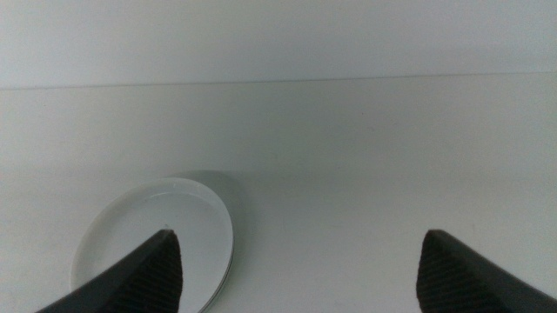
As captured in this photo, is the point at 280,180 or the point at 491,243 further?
the point at 280,180

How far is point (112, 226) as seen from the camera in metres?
0.494

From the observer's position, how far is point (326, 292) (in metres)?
0.416

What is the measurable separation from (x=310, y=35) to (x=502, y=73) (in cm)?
27.5

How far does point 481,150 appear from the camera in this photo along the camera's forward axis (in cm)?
48.8

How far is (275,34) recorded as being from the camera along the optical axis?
0.555 metres

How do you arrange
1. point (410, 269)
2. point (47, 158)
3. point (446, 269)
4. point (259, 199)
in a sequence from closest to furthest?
point (446, 269)
point (410, 269)
point (259, 199)
point (47, 158)

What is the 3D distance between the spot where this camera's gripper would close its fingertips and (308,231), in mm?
347

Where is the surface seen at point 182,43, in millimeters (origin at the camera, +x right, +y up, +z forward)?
(-145, 169, 593)

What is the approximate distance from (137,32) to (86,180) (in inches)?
8.99

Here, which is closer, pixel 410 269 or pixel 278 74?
pixel 410 269

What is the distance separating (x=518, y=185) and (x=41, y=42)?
27.83 inches

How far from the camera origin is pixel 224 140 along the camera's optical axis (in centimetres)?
56.3

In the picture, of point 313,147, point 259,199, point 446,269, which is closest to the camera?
point 446,269

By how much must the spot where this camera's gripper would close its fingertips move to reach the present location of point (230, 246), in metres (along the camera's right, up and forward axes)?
(-0.062, -0.072, 0.330)

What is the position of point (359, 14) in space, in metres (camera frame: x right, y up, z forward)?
(0.103, 0.182, 0.510)

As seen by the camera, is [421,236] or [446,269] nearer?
[446,269]

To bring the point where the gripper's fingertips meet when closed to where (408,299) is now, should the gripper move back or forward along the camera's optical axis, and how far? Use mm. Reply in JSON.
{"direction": "forward", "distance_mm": 282}

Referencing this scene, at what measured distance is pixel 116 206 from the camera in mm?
508

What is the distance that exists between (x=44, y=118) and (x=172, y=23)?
26.4cm

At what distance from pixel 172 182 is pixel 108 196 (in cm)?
9.6

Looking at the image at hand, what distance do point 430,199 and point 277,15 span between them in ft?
1.006

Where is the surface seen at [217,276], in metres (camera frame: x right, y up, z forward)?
(-0.068, -0.133, 0.433)

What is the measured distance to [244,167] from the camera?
53.2 centimetres

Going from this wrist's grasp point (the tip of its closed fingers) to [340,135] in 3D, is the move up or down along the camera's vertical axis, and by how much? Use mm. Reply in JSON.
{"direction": "up", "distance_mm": 60}

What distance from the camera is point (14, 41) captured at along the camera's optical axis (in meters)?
0.635

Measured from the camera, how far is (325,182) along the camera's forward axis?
499 mm
